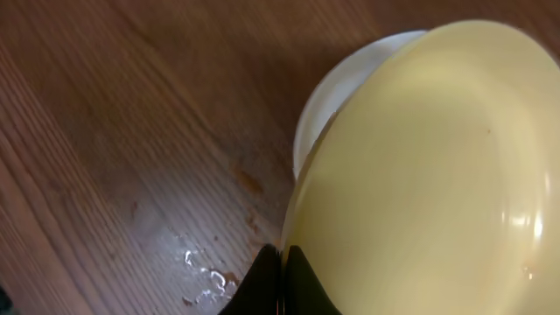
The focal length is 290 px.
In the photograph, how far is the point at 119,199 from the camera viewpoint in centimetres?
25.9

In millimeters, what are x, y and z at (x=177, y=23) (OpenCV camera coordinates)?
(-90, -117, 244)

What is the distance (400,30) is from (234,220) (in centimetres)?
21.2

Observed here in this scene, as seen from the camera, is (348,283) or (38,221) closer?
(348,283)

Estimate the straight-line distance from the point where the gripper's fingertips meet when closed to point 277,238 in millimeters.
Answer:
160

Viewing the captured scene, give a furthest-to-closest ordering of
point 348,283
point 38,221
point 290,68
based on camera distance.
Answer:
point 38,221
point 290,68
point 348,283

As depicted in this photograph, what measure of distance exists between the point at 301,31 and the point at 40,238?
12.10 inches

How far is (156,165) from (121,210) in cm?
5.4

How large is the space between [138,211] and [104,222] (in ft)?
0.117

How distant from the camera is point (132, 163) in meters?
0.256

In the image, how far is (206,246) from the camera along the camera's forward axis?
25.6 centimetres

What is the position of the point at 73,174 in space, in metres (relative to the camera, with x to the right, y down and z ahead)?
(-0.193, 0.015, 0.261)

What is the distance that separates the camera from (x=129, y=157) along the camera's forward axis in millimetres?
255

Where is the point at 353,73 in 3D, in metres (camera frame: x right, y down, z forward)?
(0.057, -0.067, 0.223)

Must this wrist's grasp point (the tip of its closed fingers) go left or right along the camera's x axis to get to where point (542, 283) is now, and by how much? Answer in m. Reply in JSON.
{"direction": "right", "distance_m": 0.134}

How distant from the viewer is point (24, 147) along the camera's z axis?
26.3cm

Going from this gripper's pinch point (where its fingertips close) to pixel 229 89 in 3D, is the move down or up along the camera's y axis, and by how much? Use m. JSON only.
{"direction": "up", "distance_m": 0.093}

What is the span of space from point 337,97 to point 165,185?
167 millimetres

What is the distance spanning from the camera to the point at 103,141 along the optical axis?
256mm

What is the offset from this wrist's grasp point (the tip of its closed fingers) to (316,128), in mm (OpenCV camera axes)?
(29, -58, 135)

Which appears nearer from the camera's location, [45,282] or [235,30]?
[235,30]

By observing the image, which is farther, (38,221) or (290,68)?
(38,221)

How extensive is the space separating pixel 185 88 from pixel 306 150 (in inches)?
4.66

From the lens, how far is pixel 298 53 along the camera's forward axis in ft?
0.779

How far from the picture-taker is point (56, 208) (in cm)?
26.4

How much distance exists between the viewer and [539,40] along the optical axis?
224 millimetres

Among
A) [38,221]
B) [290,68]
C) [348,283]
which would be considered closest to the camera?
[348,283]
